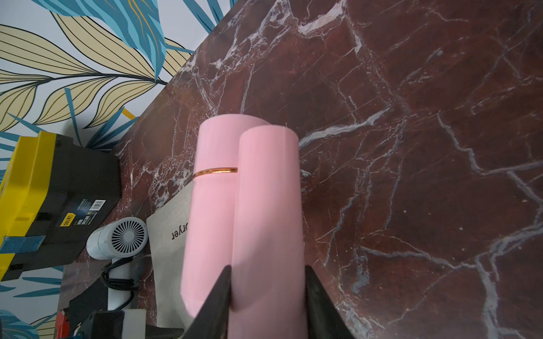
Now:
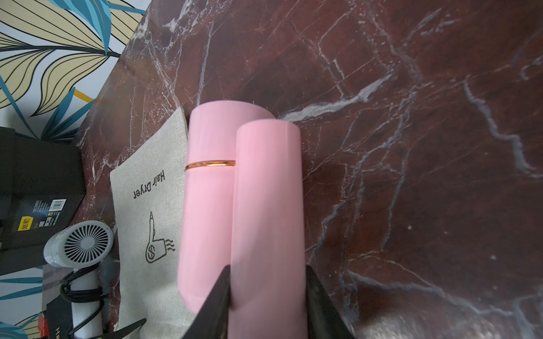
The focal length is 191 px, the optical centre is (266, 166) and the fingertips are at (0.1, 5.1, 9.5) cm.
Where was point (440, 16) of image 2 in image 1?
[420, 73]
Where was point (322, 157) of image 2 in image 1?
[340, 164]
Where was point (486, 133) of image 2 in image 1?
[452, 147]
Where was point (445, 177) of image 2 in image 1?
[427, 176]
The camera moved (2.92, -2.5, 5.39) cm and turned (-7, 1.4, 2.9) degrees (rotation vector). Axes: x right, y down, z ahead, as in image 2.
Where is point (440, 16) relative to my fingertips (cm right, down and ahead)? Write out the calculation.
Same point in image 1: (420, 73)
Lens distortion: small
Without the rotation = (420, 73) rotated by (7, -1.4, -2.9) degrees = (418, 36)
Disparity in x = 418 - 440 = -22 px
Pixels from centre = 418 - 266 = 152 px
Depth = (focal length * move right - pixels from centre * move ahead) / disparity = (191 * 2.92 - 152 * 5.39) / (-22) = (557.72 - 819.28) / (-22) = -261.56 / (-22) = 11.9 cm
Right of the camera ≈ 10.9 cm
Down from the camera ≈ -8.8 cm
From the fingertips = (right, down, depth) - fingertips = (10.9, -8.8, 11.9) - (0.1, 5.1, 9.5) = (10.8, -13.9, 2.4) cm
Between the fingers? no
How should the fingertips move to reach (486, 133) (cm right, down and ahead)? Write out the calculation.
Same point in image 1: (452, 147)
Lens distortion: small
Without the rotation = (452, 147) rotated by (7, -1.4, -2.9) degrees = (445, 114)
Disparity in x = 445 - 486 = -41 px
Pixels from centre = 445 - 266 = 179 px
Depth = (focal length * move right - pixels from centre * move ahead) / disparity = (191 * 2.92 - 179 * 5.39) / (-41) = (557.72 - 964.81) / (-41) = -407.09 / (-41) = 9.9 cm
Right of the camera = (x - centre x) * depth / focal length = (486 - 266) * 9.9 / 191 = 11.4 cm
Down from the camera = (y - centre y) * depth / focal length = (133 - 166) * 9.9 / 191 = -1.7 cm
From the fingertips = (right, down, depth) - fingertips = (11.4, -1.7, 9.9) - (0.1, 5.1, 9.5) = (11.3, -6.8, 0.4) cm
Between the fingers? no
